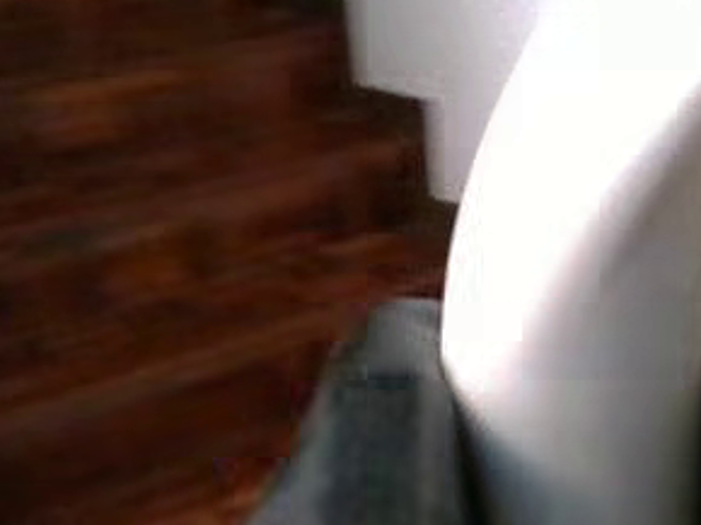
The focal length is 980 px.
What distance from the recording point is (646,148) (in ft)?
0.197

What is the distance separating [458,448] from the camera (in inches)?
2.80

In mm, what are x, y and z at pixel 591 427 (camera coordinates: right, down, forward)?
(17, 12, 68)

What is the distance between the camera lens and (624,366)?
0.066m

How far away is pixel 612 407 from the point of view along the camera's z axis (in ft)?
0.220

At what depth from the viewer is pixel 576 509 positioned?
0.234 feet

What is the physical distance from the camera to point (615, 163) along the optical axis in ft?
0.201

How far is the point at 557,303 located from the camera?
0.065 meters

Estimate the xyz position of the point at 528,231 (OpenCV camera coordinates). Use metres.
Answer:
(0.012, -0.002, 0.065)

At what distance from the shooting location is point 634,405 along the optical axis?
67mm

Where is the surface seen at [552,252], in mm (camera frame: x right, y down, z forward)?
(13, -1, 64)

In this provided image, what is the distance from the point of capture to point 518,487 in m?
0.071
